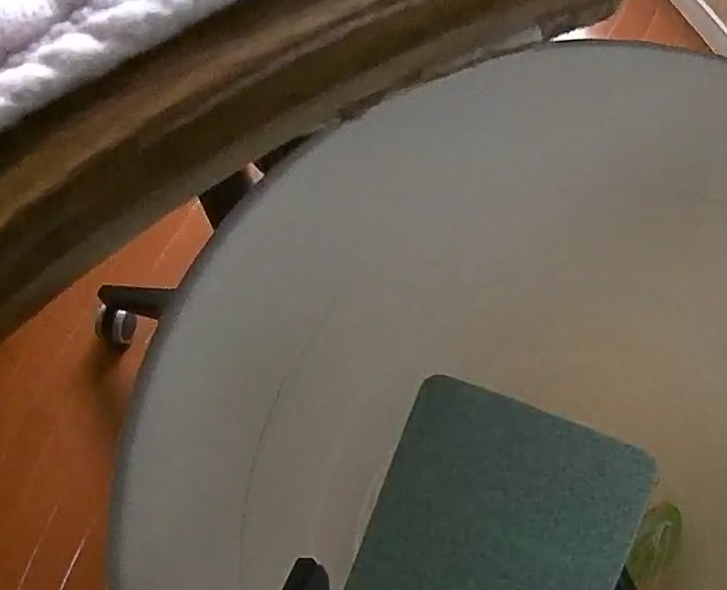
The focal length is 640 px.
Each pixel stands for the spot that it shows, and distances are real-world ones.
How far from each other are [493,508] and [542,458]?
10 mm

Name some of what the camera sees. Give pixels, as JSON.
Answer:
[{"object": "curved wooden tabletop", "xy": [100, 93]}]

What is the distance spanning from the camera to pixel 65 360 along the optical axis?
0.970 meters

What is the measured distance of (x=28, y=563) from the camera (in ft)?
2.681

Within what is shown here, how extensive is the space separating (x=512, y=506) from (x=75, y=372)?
100.1cm

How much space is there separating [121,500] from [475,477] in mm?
93

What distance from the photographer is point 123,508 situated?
14.0cm

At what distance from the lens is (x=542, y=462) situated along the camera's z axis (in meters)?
0.087

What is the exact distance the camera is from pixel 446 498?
3.51 inches

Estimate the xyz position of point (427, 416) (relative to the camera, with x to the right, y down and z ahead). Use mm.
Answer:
(9, 18, 94)

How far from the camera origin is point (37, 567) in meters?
0.814

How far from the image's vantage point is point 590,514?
0.083 meters

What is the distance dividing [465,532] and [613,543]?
0.072 ft

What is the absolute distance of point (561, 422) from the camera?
8.8 cm

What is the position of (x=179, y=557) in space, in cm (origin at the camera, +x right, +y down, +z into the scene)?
(-4.6, 6.1, 14.2)
